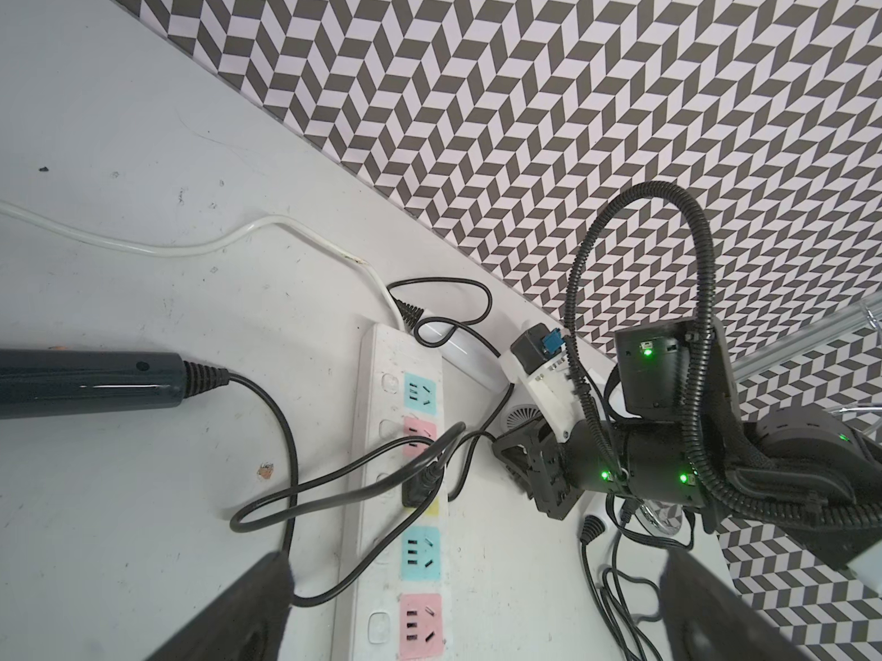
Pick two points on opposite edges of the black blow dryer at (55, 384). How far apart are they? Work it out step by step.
Real size ≈ 3.3 cm
Endpoints: (54, 349), (57, 414)
Size in pixels = sqrt((57 - 54)^2 + (414 - 349)^2) = 65 px
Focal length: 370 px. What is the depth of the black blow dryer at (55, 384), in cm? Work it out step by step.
Depth = focal length * real size / size in pixels = 370 * 3.3 / 65 = 18.8 cm
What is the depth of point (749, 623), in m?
0.07
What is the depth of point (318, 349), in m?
0.35
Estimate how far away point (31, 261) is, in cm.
24.3
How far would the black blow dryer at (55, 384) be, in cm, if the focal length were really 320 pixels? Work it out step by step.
Depth = focal length * real size / size in pixels = 320 * 3.3 / 65 = 16.2 cm
